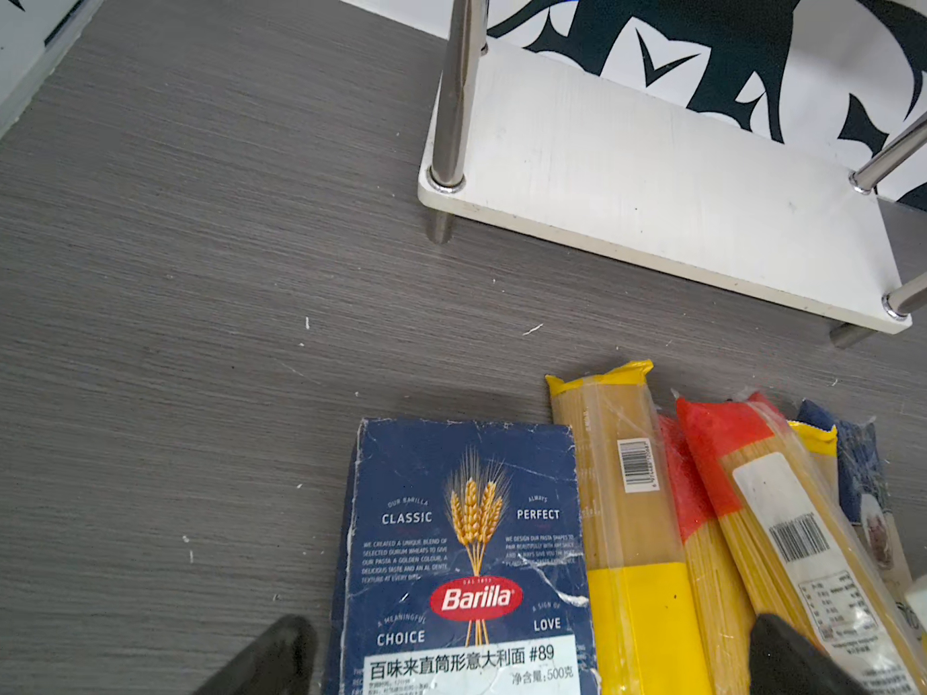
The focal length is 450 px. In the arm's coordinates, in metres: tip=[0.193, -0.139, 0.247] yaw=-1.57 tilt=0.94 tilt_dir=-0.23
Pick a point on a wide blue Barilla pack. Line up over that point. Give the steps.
Wide blue Barilla pack: pixel (468, 593)
Where the gripper would land: (429, 626)
Gap right in the image: about 0.020 m
Gap up in the image: about 0.015 m
Image right, in the arm's axes = (cos(yaw), sin(yaw)) = (cos(-1.57), sin(-1.57)) = (0.001, -1.000)
Image up, in the arm's axes = (-sin(yaw), cos(yaw)) = (1.000, 0.001)
Move = gap right * image right + gap up * image up = 0.020 * (0.001, -1.000) + 0.015 * (1.000, 0.001) = (0.015, -0.020) m
New position = tip + move = (0.193, -0.139) + (0.015, -0.020) = (0.208, -0.159) m
Length of the move = sqrt(0.015^2 + (-0.020)^2) = 0.025 m
Lined up already (within 0.02 m)? 0.025 >= 0.02, so no
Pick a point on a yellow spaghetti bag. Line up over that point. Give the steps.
Yellow spaghetti bag: pixel (638, 560)
Where the gripper would land: (429, 626)
Gap right in the image: about 0.138 m
Gap up in the image: about 0.035 m
Image right, in the arm's axes = (cos(yaw), sin(yaw)) = (cos(-1.57), sin(-1.57)) = (0.001, -1.000)
Image up, in the arm's axes = (-sin(yaw), cos(yaw)) = (1.000, 0.001)
Move = gap right * image right + gap up * image up = 0.138 * (0.001, -1.000) + 0.035 * (1.000, 0.001) = (0.035, -0.138) m
New position = tip + move = (0.193, -0.139) + (0.035, -0.138) = (0.228, -0.277) m
Length of the move = sqrt(0.035^2 + (-0.138)^2) = 0.142 m
Lined up already (within 0.02 m)? 0.142 >= 0.02, so no
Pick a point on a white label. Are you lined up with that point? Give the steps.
White label: pixel (785, 518)
Where the gripper would land: (429, 626)
Gap right in the image: about 0.217 m
Gap up in the image: about 0.055 m
Image right, in the arm's axes = (cos(yaw), sin(yaw)) = (cos(-1.57), sin(-1.57)) = (0.001, -1.000)
Image up, in the arm's axes = (-sin(yaw), cos(yaw)) = (1.000, 0.001)
Move = gap right * image right + gap up * image up = 0.217 * (0.001, -1.000) + 0.055 * (1.000, 0.001) = (0.055, -0.217) m
New position = tip + move = (0.193, -0.139) + (0.055, -0.217) = (0.248, -0.356) m
Length of the move = sqrt(0.055^2 + (-0.217)^2) = 0.224 m
Lined up (within 0.02 m)? 0.224 >= 0.02, so no
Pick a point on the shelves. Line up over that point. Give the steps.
Shelves: pixel (665, 180)
Where the gripper would land: (429, 626)
Gap right in the image: about 0.200 m
Gap up in the image: about 0.363 m
Image right, in the arm's axes = (cos(yaw), sin(yaw)) = (cos(-1.57), sin(-1.57)) = (0.001, -1.000)
Image up, in the arm's axes = (-sin(yaw), cos(yaw)) = (1.000, 0.001)
Move = gap right * image right + gap up * image up = 0.200 * (0.001, -1.000) + 0.363 * (1.000, 0.001) = (0.363, -0.200) m
New position = tip + move = (0.193, -0.139) + (0.363, -0.200) = (0.556, -0.339) m
Length of the move = sqrt(0.363^2 + (-0.200)^2) = 0.414 m
Lined up already (within 0.02 m)? 0.414 >= 0.02, so no
